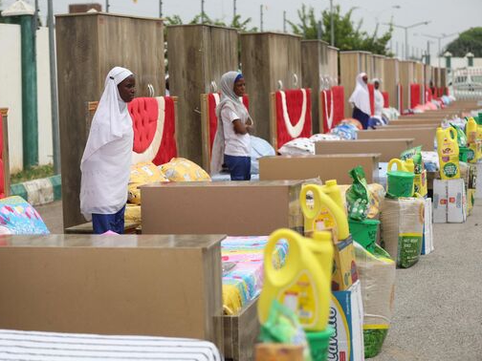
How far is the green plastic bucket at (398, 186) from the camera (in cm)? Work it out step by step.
Opposite edges: (386, 184), (413, 184)
True size ≈ 21.9 cm
Apparent size = 413 − 386 = 27 px
Focal length ≈ 1570 px
Depth = focal length × true size ÷ apparent size = 1570 × 21.9 ÷ 27 = 1273.4 cm
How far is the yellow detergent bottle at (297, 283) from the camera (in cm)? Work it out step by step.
Opposite edges: (317, 231), (317, 331)
True size ≈ 32.3 cm
Apparent size = 331 − 231 = 100 px
Depth = focal length × true size ÷ apparent size = 1570 × 32.3 ÷ 100 = 507.1 cm
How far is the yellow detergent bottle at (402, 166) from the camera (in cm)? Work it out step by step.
Opposite edges: (387, 165), (414, 165)
True size ≈ 22.6 cm
Apparent size = 414 − 387 = 27 px
Depth = focal length × true size ÷ apparent size = 1570 × 22.6 ÷ 27 = 1314.1 cm
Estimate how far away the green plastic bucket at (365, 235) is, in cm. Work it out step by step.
Opposite edges: (371, 218), (371, 252)
True size ≈ 22.0 cm
Apparent size = 252 − 218 = 34 px
Depth = focal length × true size ÷ apparent size = 1570 × 22.0 ÷ 34 = 1015.9 cm
